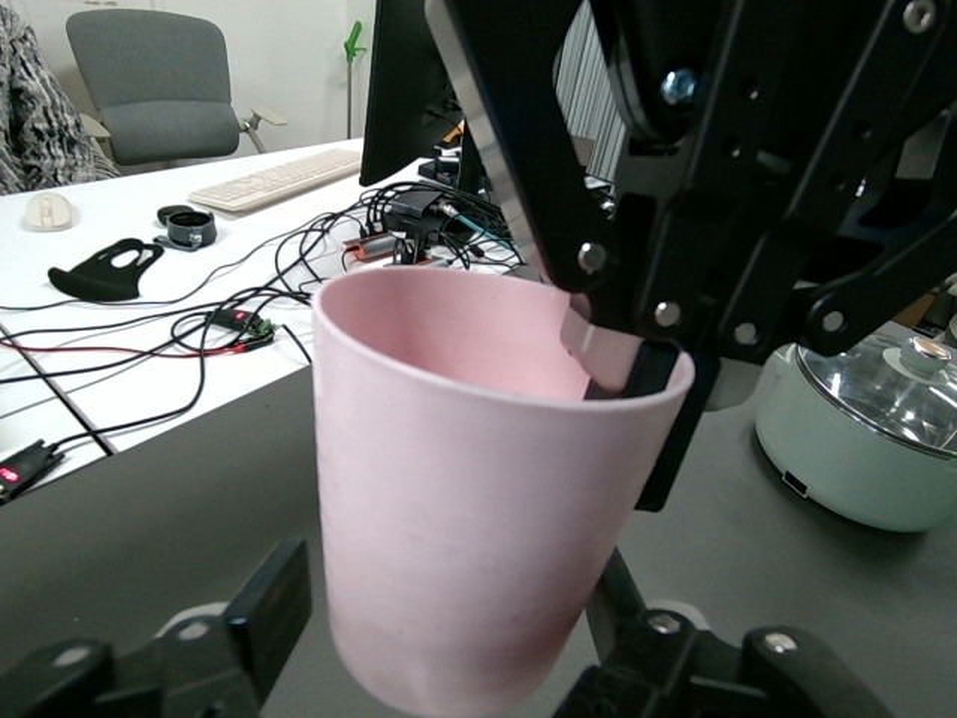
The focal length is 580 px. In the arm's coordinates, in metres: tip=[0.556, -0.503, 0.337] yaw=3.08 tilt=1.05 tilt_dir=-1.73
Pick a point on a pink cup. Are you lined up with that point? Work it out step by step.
Pink cup: at (480, 489)
Where the gripper would land if lowered straight down: below the picture
Offset right in the picture ~ -0.001 m
Offset up in the picture ~ -0.033 m, after correcting for the viewing angle (in raw pixels, the point is above the landing spot)
Picture right, in the arm's axes = (cos(yaw), sin(yaw)) = (cos(3.08), sin(3.08)) = (-0.998, 0.062)
Picture up, in the arm's axes = (-sin(yaw), cos(yaw)) = (-0.062, -0.998)
Move = offset right * picture right + offset up * picture up = -0.001 * (-0.998, 0.062) + (-0.033) * (-0.062, -0.998) = (0.003, 0.033) m
Goal = tip + move = (0.556, -0.503) + (0.003, 0.033) = (0.559, -0.470) m
Length of the move = sqrt(0.003**2 + 0.033**2) = 0.033 m
Lined up (within 0.02 m)? 0.033 >= 0.02, so no
